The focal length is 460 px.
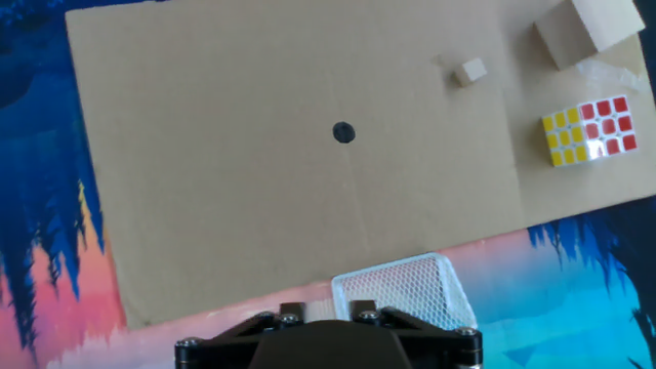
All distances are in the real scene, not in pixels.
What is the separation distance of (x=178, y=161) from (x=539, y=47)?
0.388m

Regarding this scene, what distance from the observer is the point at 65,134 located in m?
0.414

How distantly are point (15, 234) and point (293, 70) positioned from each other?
0.944 ft

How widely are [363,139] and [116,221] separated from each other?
0.790 feet

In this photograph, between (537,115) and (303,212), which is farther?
(537,115)

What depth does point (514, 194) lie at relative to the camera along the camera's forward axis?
0.481 metres

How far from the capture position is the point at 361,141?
0.457 metres

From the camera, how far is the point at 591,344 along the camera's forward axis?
490mm

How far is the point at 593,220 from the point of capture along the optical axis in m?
0.499

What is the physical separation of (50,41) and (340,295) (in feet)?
1.156

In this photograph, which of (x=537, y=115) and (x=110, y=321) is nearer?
(x=110, y=321)

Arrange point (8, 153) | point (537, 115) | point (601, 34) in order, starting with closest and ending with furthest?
point (8, 153), point (601, 34), point (537, 115)

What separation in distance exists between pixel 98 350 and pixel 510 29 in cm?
50.8

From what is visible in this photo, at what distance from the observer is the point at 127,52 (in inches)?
16.75

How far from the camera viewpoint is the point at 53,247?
1.337 ft

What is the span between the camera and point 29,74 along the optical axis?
41.2cm

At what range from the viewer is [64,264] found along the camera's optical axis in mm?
408

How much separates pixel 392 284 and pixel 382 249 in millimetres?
36

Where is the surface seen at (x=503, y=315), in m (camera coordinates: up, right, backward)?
(-0.127, 0.176, -0.477)

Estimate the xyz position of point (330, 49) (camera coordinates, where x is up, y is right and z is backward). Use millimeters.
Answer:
(140, -2, -457)

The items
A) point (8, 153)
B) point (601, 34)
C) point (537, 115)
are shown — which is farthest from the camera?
point (537, 115)

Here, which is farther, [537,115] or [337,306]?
[537,115]

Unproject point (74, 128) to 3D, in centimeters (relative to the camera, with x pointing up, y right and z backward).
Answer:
(5.6, -23.1, -41.6)
